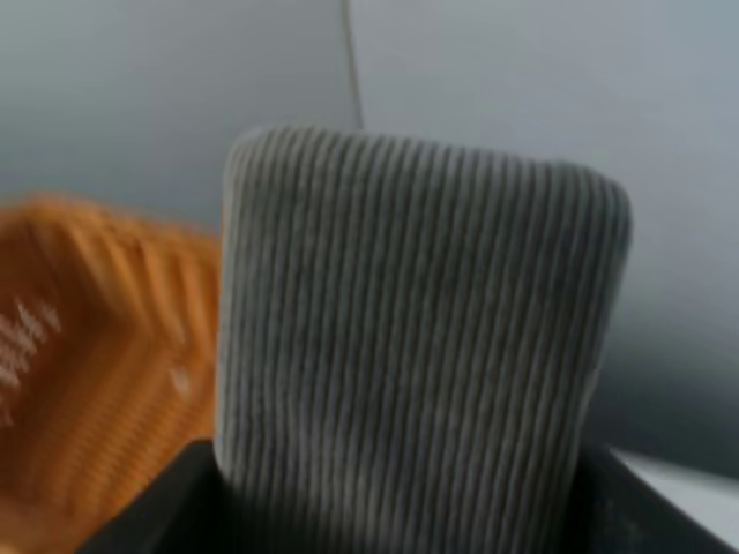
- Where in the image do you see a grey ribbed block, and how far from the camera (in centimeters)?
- (423, 335), 8.7 cm
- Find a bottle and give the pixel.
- No bottle in view, so I can't say.
